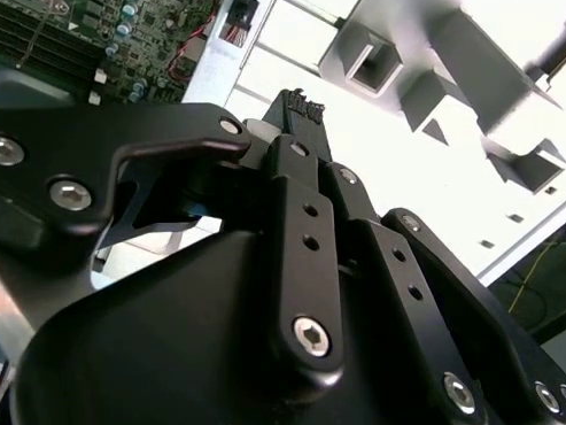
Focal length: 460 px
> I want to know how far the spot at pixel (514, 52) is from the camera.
34.5 cm
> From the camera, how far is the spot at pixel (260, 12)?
17.0 cm
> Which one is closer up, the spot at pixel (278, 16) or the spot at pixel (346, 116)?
the spot at pixel (278, 16)
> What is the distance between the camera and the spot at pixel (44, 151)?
7.6 cm
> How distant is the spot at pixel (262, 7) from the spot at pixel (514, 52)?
25.6 cm
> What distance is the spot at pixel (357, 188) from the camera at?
13.3 cm
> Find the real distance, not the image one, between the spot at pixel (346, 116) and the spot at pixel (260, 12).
22.3 cm
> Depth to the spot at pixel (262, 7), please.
16.9 cm
